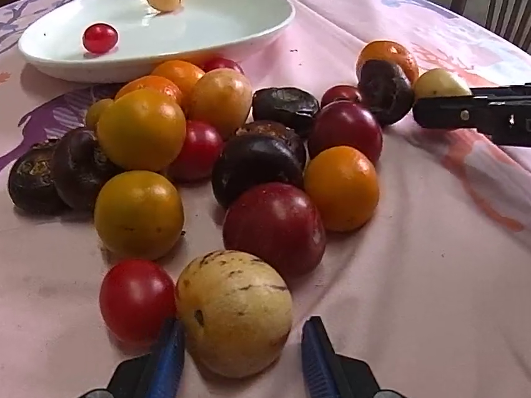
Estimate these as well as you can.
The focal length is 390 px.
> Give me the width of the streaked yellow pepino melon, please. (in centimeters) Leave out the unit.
3.3
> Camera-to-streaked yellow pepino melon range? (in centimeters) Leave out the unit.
10.7
